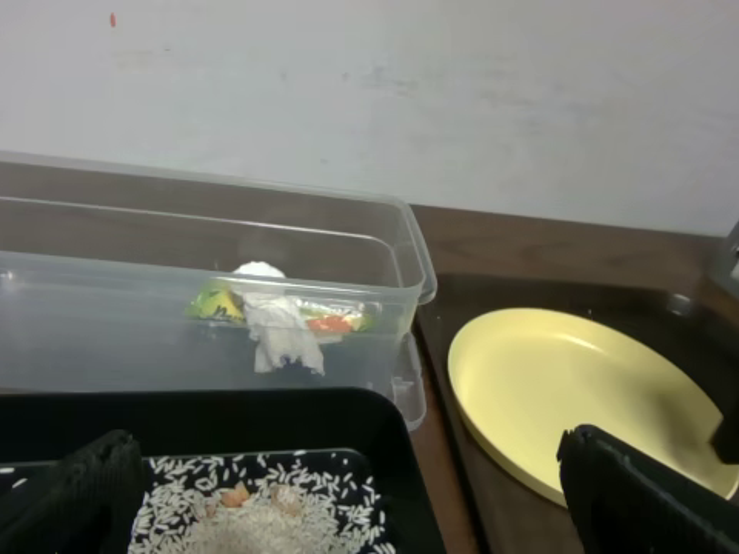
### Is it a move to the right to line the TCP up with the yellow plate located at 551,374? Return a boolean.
True

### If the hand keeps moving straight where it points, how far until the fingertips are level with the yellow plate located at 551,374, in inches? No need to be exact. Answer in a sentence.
Counting only the direction the gripper points, the yellow plate located at 551,374 is ahead of the jaw tips by 9 inches.

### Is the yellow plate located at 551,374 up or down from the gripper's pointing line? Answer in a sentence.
For pointing at the yellow plate located at 551,374, the required vertical shift in the gripper's own frame is down.

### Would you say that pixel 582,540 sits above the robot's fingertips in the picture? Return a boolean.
False.

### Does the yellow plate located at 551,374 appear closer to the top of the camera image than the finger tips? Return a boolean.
True.

